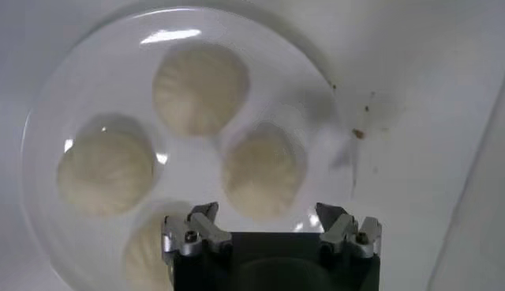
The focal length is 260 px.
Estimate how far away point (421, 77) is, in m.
0.28
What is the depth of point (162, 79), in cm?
25.1
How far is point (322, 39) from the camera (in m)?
0.27
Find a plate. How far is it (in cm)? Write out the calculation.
Pixel: (95, 97)
Edges: (22, 185), (331, 90)
Size in pixels = sqrt((331 - 22)^2 + (185 - 90)^2) = 323 px
True size: about 31.6 cm
Distance = focal length * true size / size in pixels = 260 * 31.6 / 323 = 25.4 cm
